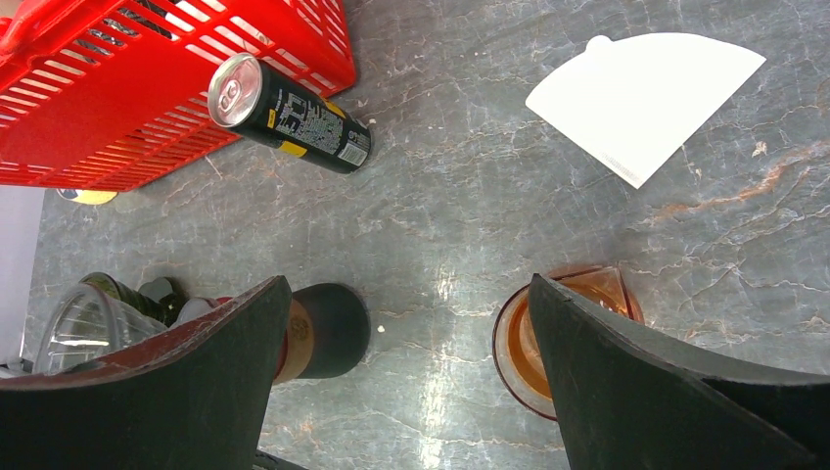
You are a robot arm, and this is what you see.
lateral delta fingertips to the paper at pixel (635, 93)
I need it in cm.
From here, 17.5 cm right.

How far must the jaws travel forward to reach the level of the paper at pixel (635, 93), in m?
It's 0.207 m.

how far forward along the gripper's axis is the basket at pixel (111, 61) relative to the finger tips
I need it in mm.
208 mm in the pointing direction.

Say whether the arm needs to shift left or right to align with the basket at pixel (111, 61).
left

